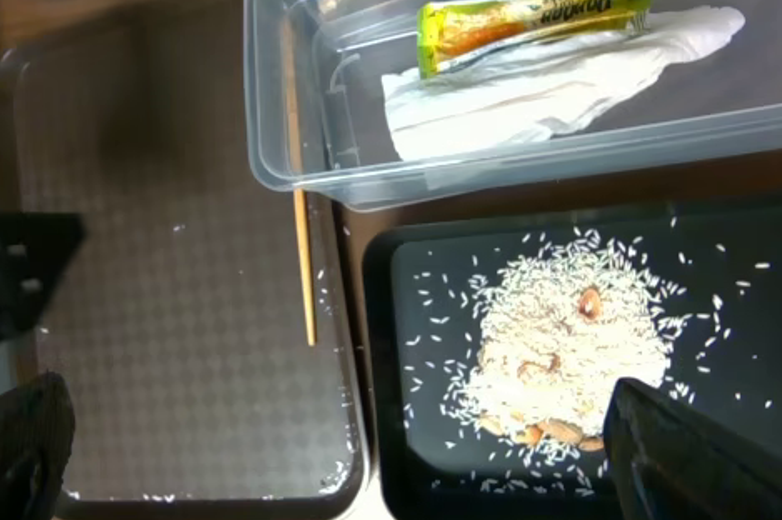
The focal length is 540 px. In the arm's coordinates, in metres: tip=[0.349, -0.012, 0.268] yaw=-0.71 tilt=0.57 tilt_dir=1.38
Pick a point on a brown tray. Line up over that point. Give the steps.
Brown tray: at (220, 412)
Where the gripper would land: (460, 303)
Offset right in the picture ≈ -0.176 m
Offset up in the picture ≈ -0.087 m
Picture right, in the arm's axes = (cos(yaw), sin(yaw)) = (cos(-0.71), sin(-0.71)) = (0.758, -0.652)
Picture up, in the arm's axes = (-sin(yaw), cos(yaw)) = (0.652, 0.758)
Move = offset right × picture right + offset up × picture up = -0.176 × (0.758, -0.652) + (-0.087) × (0.652, 0.758) = (-0.190, 0.049) m
Goal = tip + move = (0.349, -0.012) + (-0.190, 0.049) = (0.159, 0.037) m
Distance to move = √((-0.190)² + 0.049²) = 0.196 m
Lined up before the move (within 0.02 m)? 0.196 ≥ 0.02, so no
